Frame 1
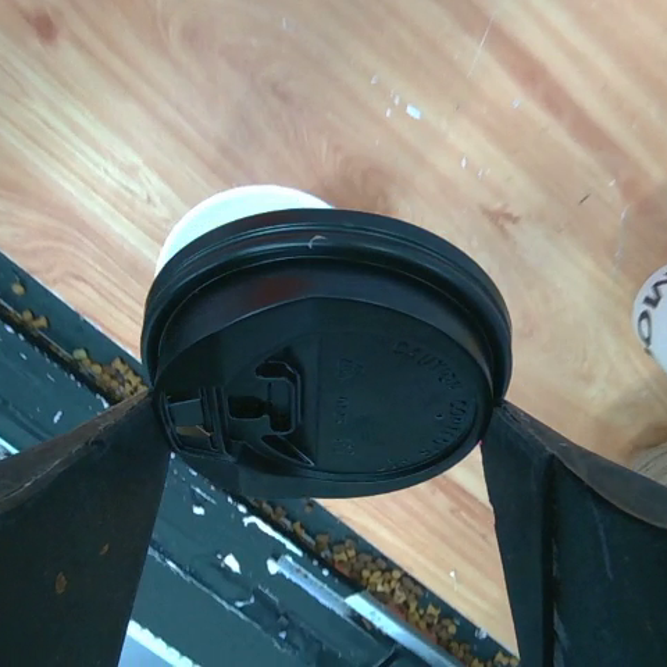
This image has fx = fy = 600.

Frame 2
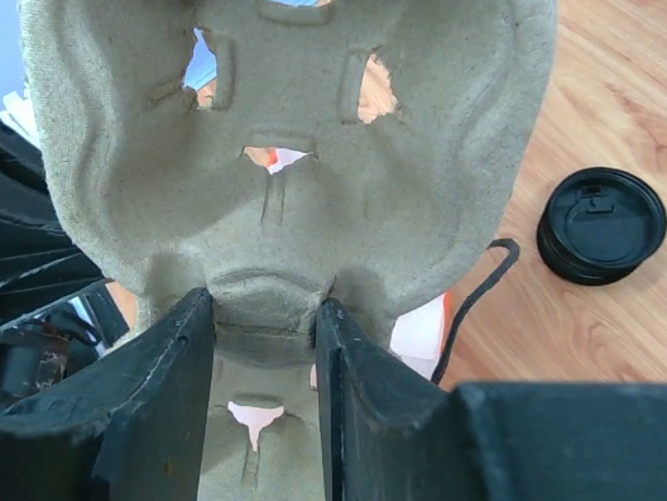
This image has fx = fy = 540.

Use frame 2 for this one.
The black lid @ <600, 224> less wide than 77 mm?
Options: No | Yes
No
